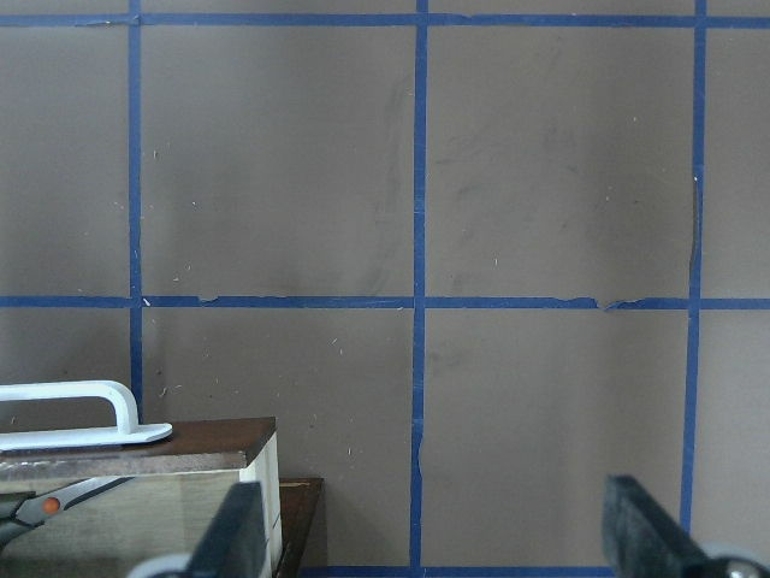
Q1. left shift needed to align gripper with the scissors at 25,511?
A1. Yes.

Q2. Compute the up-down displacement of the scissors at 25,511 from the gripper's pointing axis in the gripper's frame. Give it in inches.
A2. Around 4 inches down, I think.

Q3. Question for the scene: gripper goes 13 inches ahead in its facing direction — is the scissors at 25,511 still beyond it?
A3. No.

